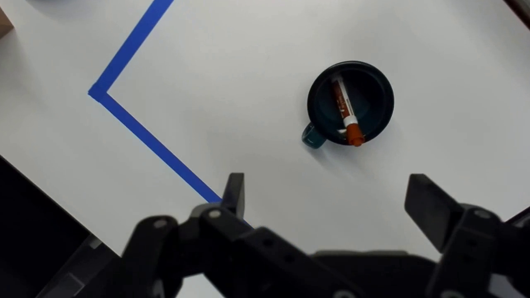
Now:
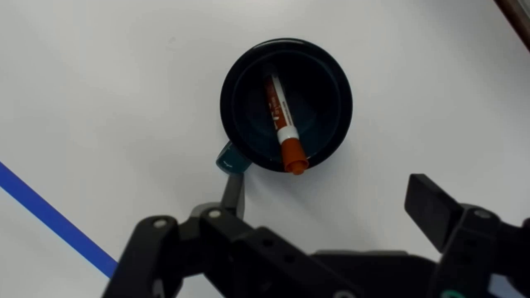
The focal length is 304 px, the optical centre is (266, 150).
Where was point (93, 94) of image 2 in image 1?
[218, 96]
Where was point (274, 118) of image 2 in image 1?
[341, 110]
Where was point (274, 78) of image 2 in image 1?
[340, 83]
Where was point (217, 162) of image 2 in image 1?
[303, 139]
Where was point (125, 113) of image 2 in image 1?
[238, 108]
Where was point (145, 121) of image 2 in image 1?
[251, 112]
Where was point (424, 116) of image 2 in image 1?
[455, 103]
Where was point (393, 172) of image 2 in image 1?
[430, 145]
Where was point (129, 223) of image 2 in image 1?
hidden
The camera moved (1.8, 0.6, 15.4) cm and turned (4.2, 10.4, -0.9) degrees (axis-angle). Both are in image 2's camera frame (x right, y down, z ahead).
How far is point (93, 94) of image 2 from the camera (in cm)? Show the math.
In image 1: (218, 96)
Lens distortion: small
Without the rotation = (218, 96) rotated by (-4.2, -10.4, 0.9) degrees = (161, 116)
Disparity in x = 161 − 93 = 68 px
Pixels from centre = 161 − 266 = -105 px
Depth = (focal length × move right − pixels from centre × move ahead) / disparity = (304 × 1.8 − (-105) × 15.4) / 68 = (547.2 − (-1617)) / 68 = 2164.2 / 68 = 31.8 cm
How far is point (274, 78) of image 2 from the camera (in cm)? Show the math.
In image 1: (340, 83)
Lens distortion: small
Without the rotation = (340, 83) rotated by (-4.2, -10.4, 0.9) degrees = (284, 108)
Disparity in y = 108 − 78 = 30 px
Pixels from centre = 108 − 150 = -42 px
Depth = (focal length × move down − pixels from centre × move ahead) / disparity = (304 × 0.6 − (-42) × 15.4) / 30 = (182.4 − (-646.8)) / 30 = 829.2 / 30 = 27.6 cm
